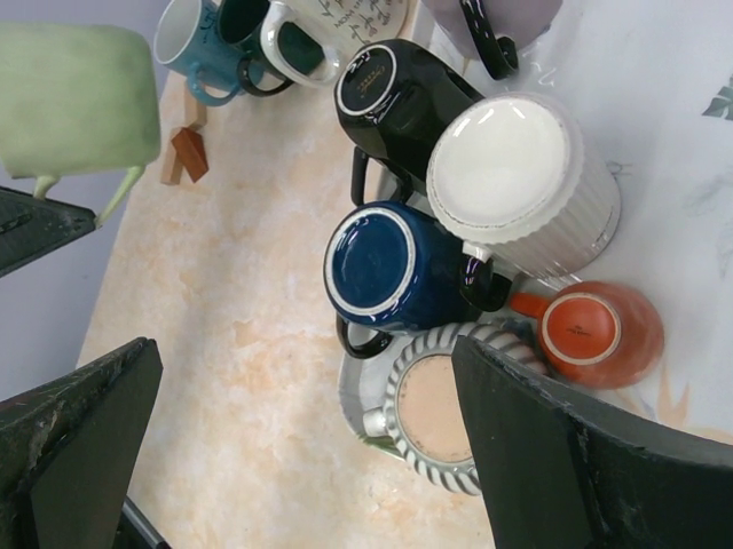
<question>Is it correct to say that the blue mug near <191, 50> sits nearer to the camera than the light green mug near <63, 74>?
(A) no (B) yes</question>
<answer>A</answer>
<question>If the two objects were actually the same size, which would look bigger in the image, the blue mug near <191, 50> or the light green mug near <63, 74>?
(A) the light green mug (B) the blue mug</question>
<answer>A</answer>
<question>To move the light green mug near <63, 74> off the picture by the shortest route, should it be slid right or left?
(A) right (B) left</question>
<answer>B</answer>
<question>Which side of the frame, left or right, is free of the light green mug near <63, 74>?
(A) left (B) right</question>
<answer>B</answer>
